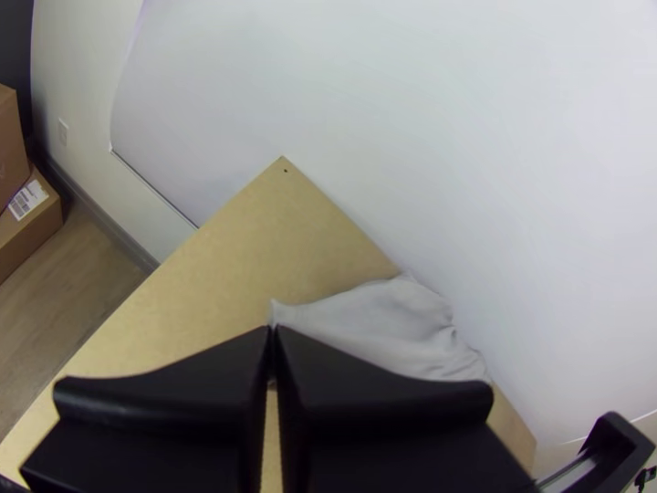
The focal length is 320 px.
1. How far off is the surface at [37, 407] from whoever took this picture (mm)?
Measured from the camera, the surface at [37, 407] is 171 millimetres away.
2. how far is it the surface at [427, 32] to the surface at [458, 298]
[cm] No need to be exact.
The distance of the surface at [427, 32] from the surface at [458, 298] is about 48 centimetres.
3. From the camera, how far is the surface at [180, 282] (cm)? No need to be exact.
The surface at [180, 282] is at a depth of 33 centimetres.
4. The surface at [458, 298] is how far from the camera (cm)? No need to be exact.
From the viewpoint of this photo, the surface at [458, 298] is 60 centimetres away.
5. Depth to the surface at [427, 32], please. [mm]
From the lens, the surface at [427, 32] is about 332 millimetres away.
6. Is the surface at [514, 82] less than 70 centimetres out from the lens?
Yes.
